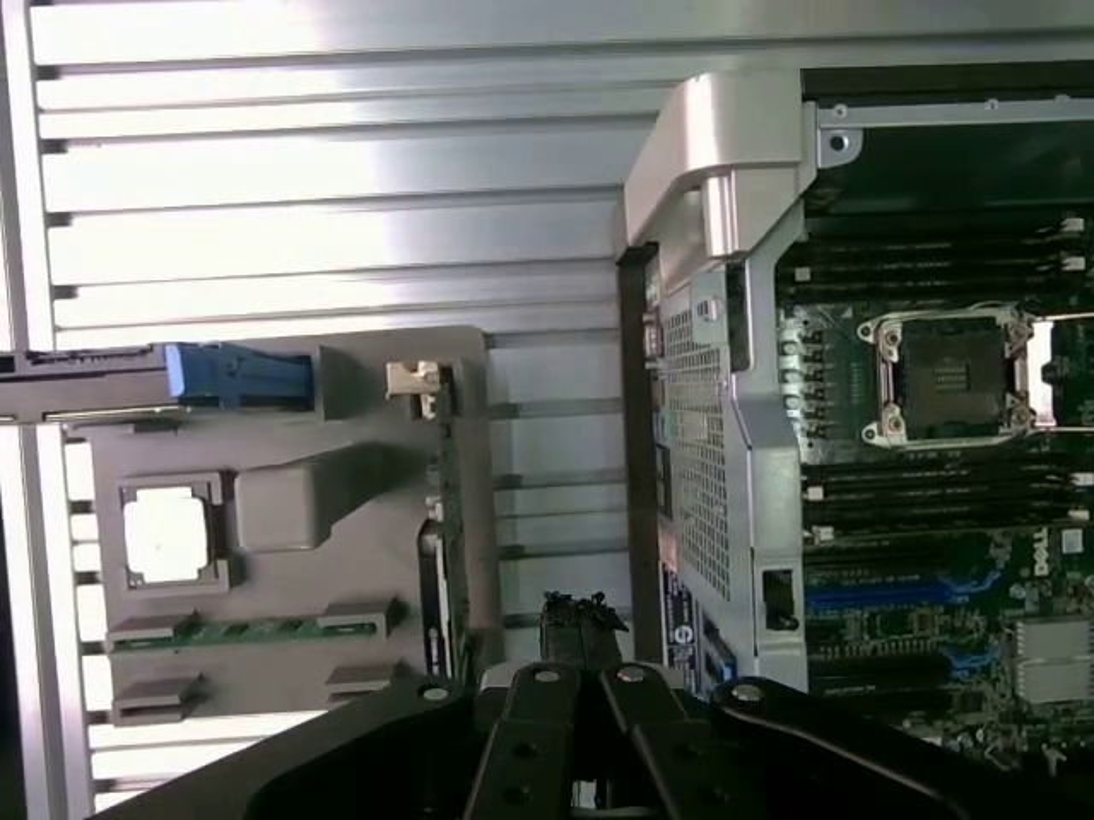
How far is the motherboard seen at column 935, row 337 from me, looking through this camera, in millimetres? approximately 363 mm
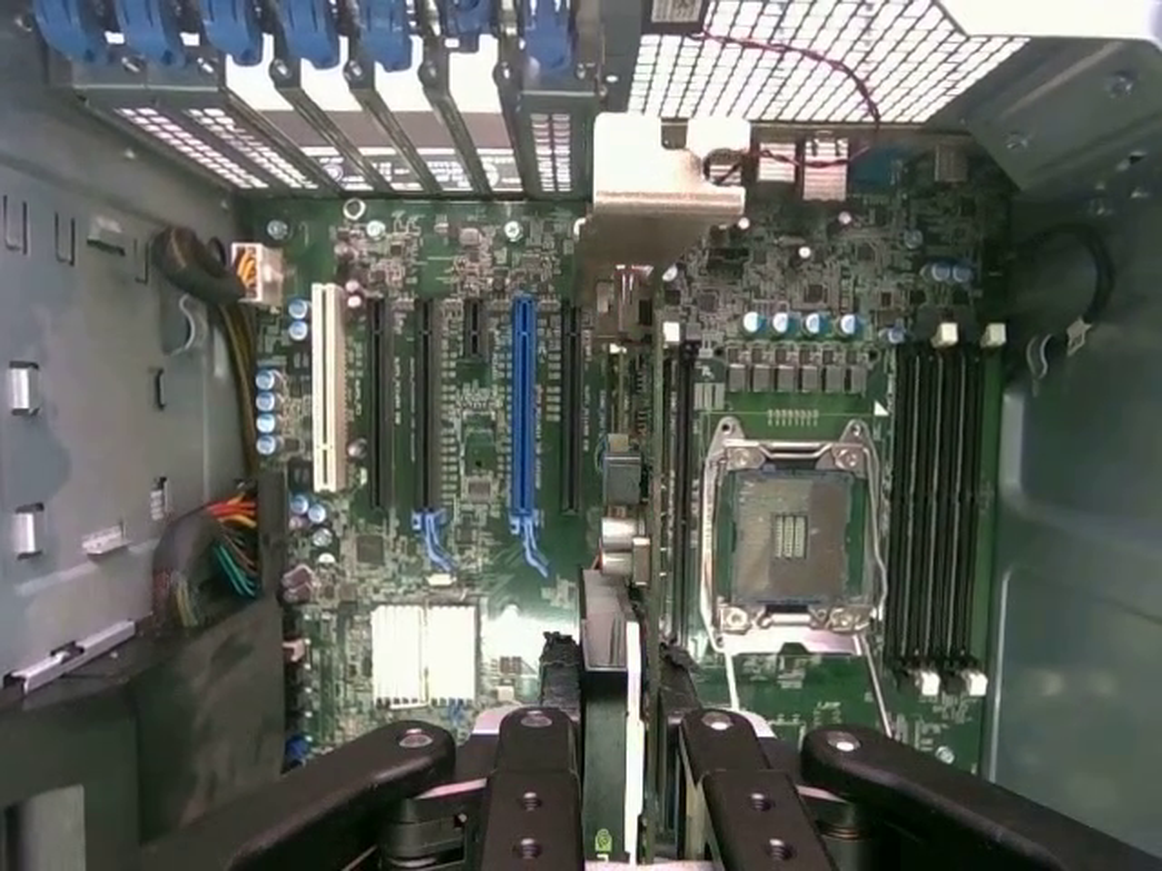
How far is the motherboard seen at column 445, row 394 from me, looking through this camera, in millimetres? approximately 307 mm
